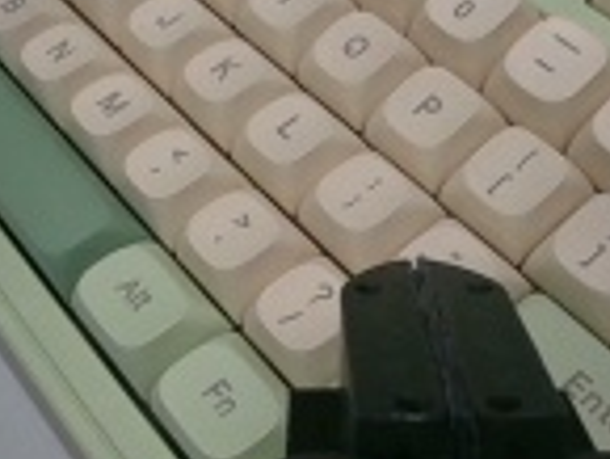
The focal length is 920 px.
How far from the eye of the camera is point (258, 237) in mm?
144

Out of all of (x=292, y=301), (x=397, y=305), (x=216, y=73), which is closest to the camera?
(x=397, y=305)

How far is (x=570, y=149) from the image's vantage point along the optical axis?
144 mm

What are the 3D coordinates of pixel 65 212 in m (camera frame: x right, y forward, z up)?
(-0.040, 0.156, 0.003)

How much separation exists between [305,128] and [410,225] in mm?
26

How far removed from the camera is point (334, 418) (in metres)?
0.084

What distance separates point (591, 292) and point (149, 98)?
0.084 meters

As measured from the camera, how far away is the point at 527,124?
0.486ft

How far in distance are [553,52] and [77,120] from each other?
0.083 meters

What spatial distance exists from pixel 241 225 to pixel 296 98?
0.026 meters

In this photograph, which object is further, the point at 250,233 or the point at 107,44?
the point at 107,44

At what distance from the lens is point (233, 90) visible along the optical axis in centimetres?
16.1

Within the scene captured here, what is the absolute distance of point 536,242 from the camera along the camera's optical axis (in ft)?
0.450

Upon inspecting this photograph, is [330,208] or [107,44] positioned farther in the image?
[107,44]

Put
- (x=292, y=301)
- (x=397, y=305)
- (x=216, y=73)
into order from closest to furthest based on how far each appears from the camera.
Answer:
(x=397, y=305) → (x=292, y=301) → (x=216, y=73)

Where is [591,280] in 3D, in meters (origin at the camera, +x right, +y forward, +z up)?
(0.041, 0.129, -0.007)

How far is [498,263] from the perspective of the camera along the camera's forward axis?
13.6 cm

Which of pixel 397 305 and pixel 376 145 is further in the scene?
pixel 376 145

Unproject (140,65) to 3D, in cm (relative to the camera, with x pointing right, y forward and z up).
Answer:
(-3.1, 17.5, 3.1)

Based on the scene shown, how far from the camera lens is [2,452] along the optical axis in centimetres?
16.4

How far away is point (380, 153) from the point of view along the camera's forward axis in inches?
6.10

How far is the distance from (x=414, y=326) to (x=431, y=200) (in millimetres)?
61

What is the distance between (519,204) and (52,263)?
0.076m
